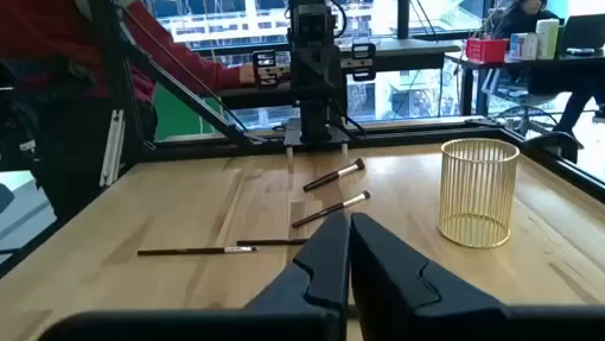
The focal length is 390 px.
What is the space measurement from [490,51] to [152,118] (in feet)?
6.692

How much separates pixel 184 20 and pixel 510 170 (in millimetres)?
3523

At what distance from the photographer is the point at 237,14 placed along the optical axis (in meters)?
3.412

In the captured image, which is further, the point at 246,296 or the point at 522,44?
the point at 522,44

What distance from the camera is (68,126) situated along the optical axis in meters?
0.769

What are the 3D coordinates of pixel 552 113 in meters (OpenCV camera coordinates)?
(1.892, -0.431, 2.826)

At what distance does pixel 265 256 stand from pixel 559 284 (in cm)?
29.6

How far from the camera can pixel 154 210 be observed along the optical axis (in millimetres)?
568

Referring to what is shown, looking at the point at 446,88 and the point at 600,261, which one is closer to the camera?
the point at 600,261

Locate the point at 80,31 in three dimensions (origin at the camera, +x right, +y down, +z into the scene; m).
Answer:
(-0.433, -0.271, 0.759)

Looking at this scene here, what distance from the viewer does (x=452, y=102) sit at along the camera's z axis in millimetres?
3302

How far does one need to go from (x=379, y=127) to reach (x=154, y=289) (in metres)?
0.562

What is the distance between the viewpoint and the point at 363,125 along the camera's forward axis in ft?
2.765

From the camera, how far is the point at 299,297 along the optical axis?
0.062m

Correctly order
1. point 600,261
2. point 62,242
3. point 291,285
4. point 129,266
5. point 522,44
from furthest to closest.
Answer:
point 522,44
point 62,242
point 129,266
point 600,261
point 291,285

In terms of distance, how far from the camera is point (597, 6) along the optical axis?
3316 millimetres

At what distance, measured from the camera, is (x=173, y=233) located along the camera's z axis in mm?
501
